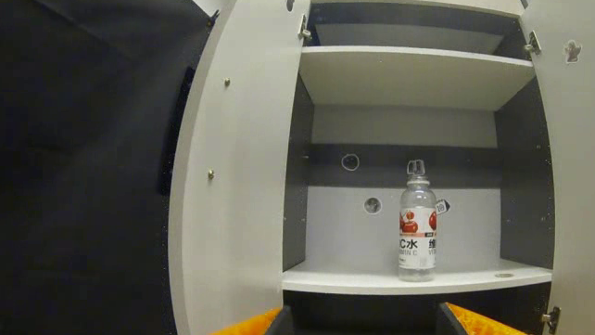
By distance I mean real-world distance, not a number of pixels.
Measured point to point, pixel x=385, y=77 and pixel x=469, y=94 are twenty centimetres apart.
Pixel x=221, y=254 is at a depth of twenty-four centimetres.
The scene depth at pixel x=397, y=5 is fifty-one centimetres.
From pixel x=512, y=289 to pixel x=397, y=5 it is seventy-three centimetres.
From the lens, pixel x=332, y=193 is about sixty-eight centimetres away.
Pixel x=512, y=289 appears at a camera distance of forty-four centimetres.
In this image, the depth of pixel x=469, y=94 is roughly fifty-six centimetres.
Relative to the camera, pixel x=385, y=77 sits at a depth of fifty-five centimetres.
